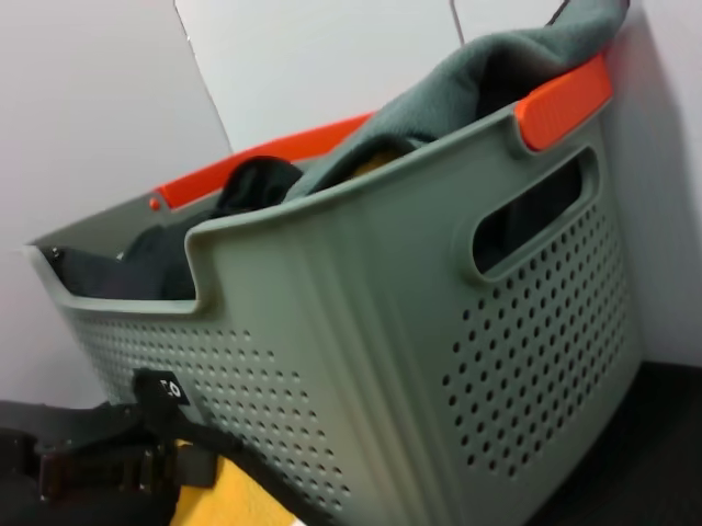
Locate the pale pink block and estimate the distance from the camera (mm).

The camera can't see the pale pink block from here.

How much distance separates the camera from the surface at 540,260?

313 millimetres

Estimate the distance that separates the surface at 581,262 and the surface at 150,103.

546 millimetres

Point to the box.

362,328

